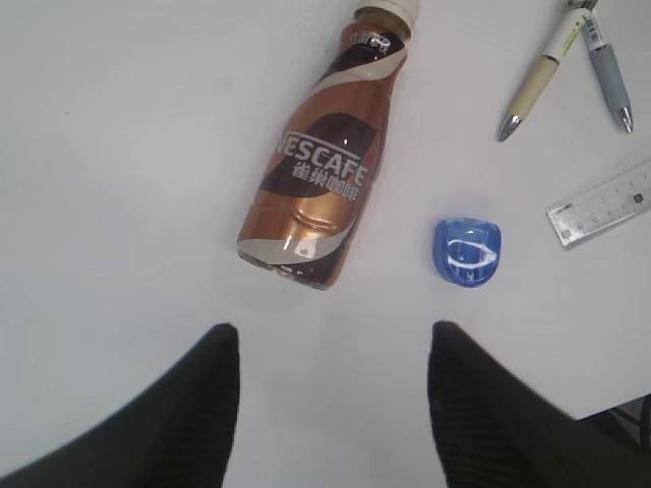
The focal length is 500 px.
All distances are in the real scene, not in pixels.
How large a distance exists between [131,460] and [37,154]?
0.873 feet

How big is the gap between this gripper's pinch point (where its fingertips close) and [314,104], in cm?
16.3

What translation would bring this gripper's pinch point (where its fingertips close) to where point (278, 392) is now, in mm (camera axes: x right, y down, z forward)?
(-31, 68, 181)

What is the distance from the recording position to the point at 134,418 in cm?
7.8

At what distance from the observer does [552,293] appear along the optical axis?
31.9 cm

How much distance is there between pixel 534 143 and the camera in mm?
315

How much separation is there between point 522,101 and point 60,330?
0.302 metres

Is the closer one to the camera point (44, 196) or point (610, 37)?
point (44, 196)

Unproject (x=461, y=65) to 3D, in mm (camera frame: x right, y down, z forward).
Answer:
(83, -99, 308)

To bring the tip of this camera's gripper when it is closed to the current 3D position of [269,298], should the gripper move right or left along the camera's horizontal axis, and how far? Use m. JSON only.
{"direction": "left", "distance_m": 0.036}

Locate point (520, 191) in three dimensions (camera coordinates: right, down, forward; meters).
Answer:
(0.121, -0.022, 0.315)

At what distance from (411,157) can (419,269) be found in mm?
70

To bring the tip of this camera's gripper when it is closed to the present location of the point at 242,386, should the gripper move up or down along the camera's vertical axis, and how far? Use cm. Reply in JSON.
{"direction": "down", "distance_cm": 6.4}

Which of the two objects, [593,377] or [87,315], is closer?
[87,315]

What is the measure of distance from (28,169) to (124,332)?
107 mm

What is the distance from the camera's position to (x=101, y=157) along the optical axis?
0.943ft

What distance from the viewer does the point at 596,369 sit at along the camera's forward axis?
323mm

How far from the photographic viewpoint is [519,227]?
315 mm

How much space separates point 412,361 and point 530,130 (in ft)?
0.529

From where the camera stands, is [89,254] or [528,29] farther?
[528,29]

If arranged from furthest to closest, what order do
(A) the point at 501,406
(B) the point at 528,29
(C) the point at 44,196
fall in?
(B) the point at 528,29 > (C) the point at 44,196 > (A) the point at 501,406

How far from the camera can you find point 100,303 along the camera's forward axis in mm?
289

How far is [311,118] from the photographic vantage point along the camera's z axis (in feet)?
0.821

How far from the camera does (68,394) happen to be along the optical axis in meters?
0.289

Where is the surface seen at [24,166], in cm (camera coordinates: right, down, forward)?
(-16.9, -3.4, 28.3)

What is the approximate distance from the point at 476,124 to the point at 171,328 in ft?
0.727

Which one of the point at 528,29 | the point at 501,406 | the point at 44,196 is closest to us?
the point at 501,406
